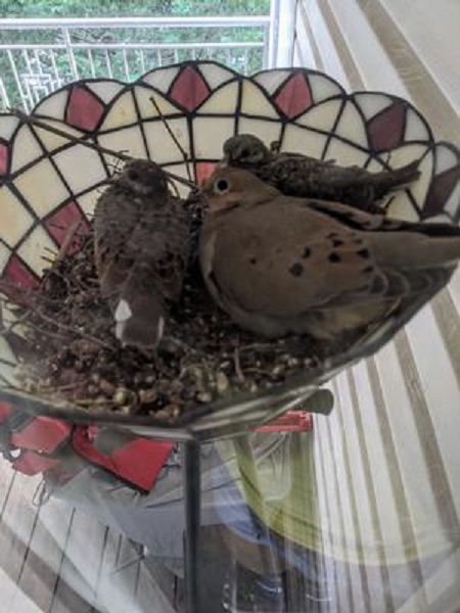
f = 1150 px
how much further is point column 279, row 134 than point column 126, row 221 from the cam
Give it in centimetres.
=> ~18.2 centimeters
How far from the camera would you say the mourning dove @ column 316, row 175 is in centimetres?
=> ~91.0 centimeters
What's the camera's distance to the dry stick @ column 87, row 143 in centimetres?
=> ~100.5 centimeters
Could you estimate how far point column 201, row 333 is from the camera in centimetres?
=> ~86.7 centimeters
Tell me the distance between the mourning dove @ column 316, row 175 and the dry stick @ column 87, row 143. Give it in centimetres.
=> ~21.8 centimeters
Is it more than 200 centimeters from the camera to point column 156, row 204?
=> No
